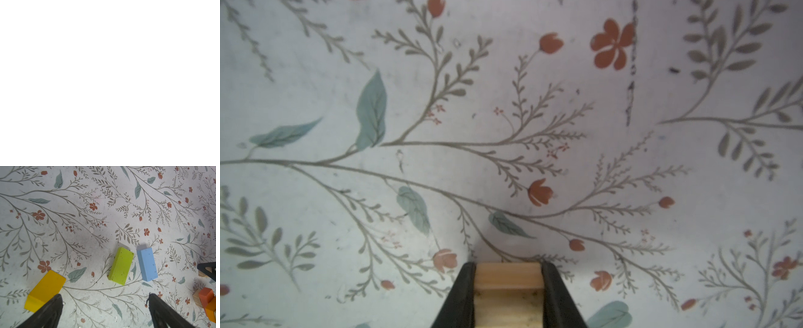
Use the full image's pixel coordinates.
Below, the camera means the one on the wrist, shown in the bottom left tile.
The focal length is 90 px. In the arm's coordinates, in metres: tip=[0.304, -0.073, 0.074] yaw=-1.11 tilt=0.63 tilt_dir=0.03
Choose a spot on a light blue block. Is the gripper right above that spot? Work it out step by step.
Light blue block: at (147, 264)
Where the gripper would land: (93, 281)
Gap right in the image ≈ 0.105 m
Gap up in the image ≈ 0.026 m
Image right, in the arm's axes = (cos(yaw), sin(yaw)) = (cos(-1.11), sin(-1.11)) = (0.445, -0.896)
Image up, in the arm's axes = (-sin(yaw), cos(yaw)) = (0.896, 0.445)
Move = gap right × image right + gap up × image up = 0.105 × (0.445, -0.896) + 0.026 × (0.896, 0.445) = (0.070, -0.083) m
Target = tip + move = (0.304, -0.073) + (0.070, -0.083) = (0.374, -0.156) m
Length of the move = √(0.070² + (-0.083)²) = 0.109 m
Lined up (within 0.02 m)? 0.109 ≥ 0.02, so no
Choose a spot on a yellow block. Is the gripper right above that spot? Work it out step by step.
Yellow block: at (46, 288)
Where the gripper would land: (93, 281)
Gap right in the image ≈ -0.069 m
Gap up in the image ≈ 0.001 m
Image right, in the arm's axes = (cos(yaw), sin(yaw)) = (cos(-1.11), sin(-1.11)) = (0.445, -0.896)
Image up, in the arm's axes = (-sin(yaw), cos(yaw)) = (0.896, 0.445)
Move = gap right × image right + gap up × image up = -0.069 × (0.445, -0.896) + 0.001 × (0.896, 0.445) = (-0.030, 0.062) m
Target = tip + move = (0.304, -0.073) + (-0.030, 0.062) = (0.274, -0.011) m
Length of the move = √((-0.030)² + 0.062²) = 0.069 m
Lined up (within 0.02 m)? 0.069 ≥ 0.02, so no
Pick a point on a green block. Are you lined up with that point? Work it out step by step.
Green block: at (121, 265)
Where the gripper would land: (93, 281)
Gap right in the image ≈ 0.046 m
Gap up in the image ≈ 0.026 m
Image right, in the arm's axes = (cos(yaw), sin(yaw)) = (cos(-1.11), sin(-1.11)) = (0.445, -0.896)
Image up, in the arm's axes = (-sin(yaw), cos(yaw)) = (0.896, 0.445)
Move = gap right × image right + gap up × image up = 0.046 × (0.445, -0.896) + 0.026 × (0.896, 0.445) = (0.044, -0.030) m
Target = tip + move = (0.304, -0.073) + (0.044, -0.030) = (0.348, -0.103) m
Length of the move = √(0.044² + (-0.030)²) = 0.053 m
Lined up (within 0.02 m)? 0.053 ≥ 0.02, so no
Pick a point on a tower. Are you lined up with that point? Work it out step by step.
Tower: at (212, 306)
Where the gripper would land: (93, 281)
Gap right in the image ≈ 0.257 m
Gap up in the image ≈ -0.061 m
Image right, in the arm's axes = (cos(yaw), sin(yaw)) = (cos(-1.11), sin(-1.11)) = (0.445, -0.896)
Image up, in the arm's axes = (-sin(yaw), cos(yaw)) = (0.896, 0.445)
Move = gap right × image right + gap up × image up = 0.257 × (0.445, -0.896) + (-0.061) × (0.896, 0.445) = (0.060, -0.257) m
Target = tip + move = (0.304, -0.073) + (0.060, -0.257) = (0.364, -0.330) m
Length of the move = √(0.060² + (-0.257)²) = 0.264 m
Lined up (within 0.02 m)? 0.264 ≥ 0.02, so no
